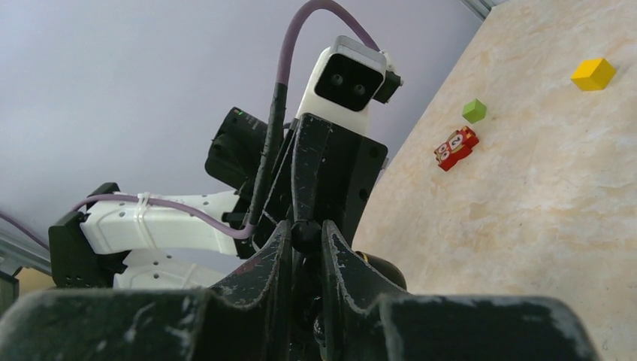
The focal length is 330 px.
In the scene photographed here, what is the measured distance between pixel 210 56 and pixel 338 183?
1.905 feet

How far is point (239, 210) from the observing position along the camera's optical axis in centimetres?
35.4

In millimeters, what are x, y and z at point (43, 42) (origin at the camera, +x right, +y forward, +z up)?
(-534, 622, 271)

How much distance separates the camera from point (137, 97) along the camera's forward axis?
0.669 metres

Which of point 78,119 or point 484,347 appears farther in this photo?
point 78,119

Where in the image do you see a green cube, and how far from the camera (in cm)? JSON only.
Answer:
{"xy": [475, 110], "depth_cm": 52.7}

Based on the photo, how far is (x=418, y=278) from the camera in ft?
1.477

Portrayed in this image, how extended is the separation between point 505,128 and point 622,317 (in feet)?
0.960

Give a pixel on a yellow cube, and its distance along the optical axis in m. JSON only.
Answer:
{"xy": [593, 74], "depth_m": 0.358}

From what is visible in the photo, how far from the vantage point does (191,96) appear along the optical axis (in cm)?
68.8

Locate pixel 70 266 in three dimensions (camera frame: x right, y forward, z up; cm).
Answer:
(-29.0, 37.4, -9.8)

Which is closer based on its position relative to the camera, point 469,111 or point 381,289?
point 381,289

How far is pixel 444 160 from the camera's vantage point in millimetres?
526

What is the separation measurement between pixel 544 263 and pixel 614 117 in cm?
17.2

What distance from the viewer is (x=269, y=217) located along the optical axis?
224mm

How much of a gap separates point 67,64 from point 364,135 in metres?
0.685

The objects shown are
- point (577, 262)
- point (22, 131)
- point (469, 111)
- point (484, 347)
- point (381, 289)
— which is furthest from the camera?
point (22, 131)

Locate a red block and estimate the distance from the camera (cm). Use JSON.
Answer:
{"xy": [456, 147], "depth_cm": 51.8}

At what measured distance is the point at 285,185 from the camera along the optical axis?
0.227 m

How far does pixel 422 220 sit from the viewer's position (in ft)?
1.694
